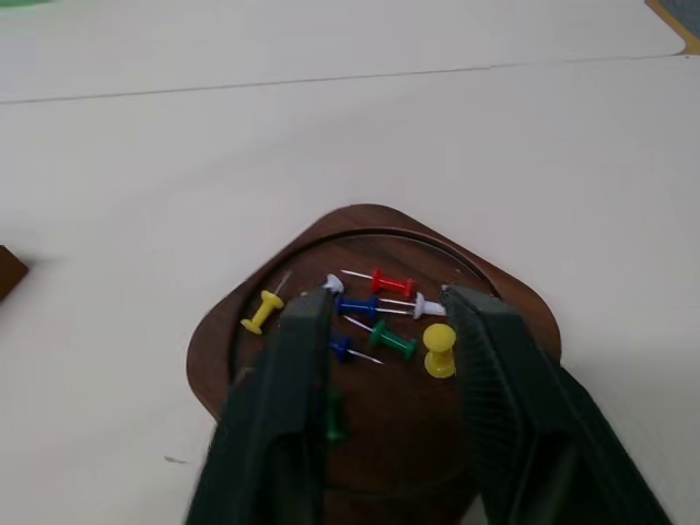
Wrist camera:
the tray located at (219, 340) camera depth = 0.154 metres.
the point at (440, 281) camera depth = 0.173 metres.
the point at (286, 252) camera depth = 0.178 metres.
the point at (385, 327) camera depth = 0.161 metres.
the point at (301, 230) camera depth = 0.206 metres.
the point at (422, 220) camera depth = 0.209 metres.
